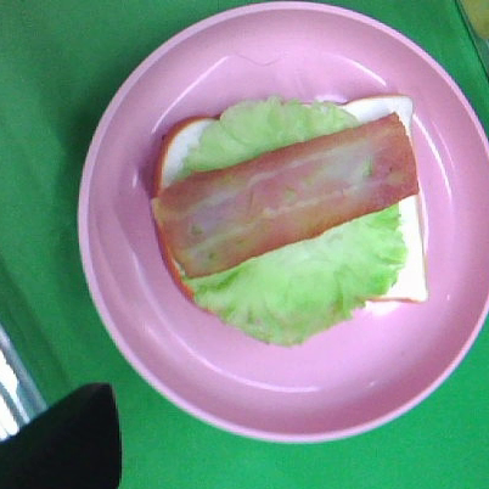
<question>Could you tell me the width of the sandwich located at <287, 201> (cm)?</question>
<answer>about 13.2 centimeters</answer>
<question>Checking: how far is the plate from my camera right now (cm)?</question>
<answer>about 31.0 centimeters</answer>
